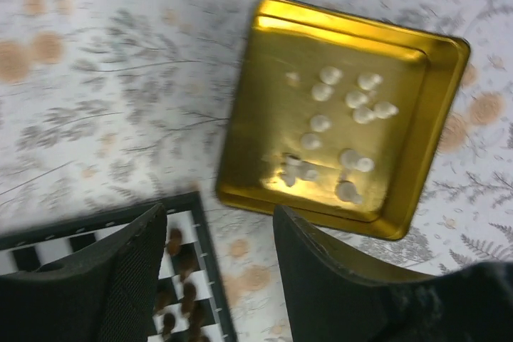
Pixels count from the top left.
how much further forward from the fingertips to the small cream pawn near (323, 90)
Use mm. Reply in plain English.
In the pointing direction, the distance still to close between the jaws and the small cream pawn near (323, 90) is 160 millimetres.
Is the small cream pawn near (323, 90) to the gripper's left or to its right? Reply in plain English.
With respect to the fingers, the small cream pawn near (323, 90) is located on the right.
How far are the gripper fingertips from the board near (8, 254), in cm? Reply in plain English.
The Euclidean distance from the gripper fingertips to the board near (8, 254) is 27.9 centimetres.
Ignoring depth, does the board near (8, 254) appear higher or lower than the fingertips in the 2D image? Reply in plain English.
The board near (8, 254) is lower in the 2D image.
